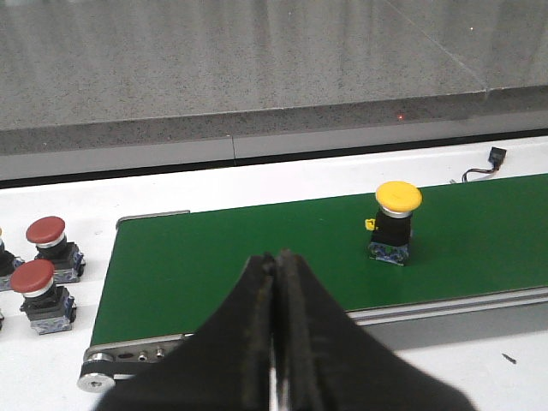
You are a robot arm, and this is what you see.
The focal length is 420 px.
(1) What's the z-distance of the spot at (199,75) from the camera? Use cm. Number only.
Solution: 68.0
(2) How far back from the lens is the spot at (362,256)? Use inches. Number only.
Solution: 15.9
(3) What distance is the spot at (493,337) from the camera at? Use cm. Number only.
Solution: 40.8
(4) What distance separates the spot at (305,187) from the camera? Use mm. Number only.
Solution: 598
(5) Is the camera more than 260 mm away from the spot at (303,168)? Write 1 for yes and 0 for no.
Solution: 1
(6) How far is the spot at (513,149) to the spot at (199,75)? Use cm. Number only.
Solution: 50.6
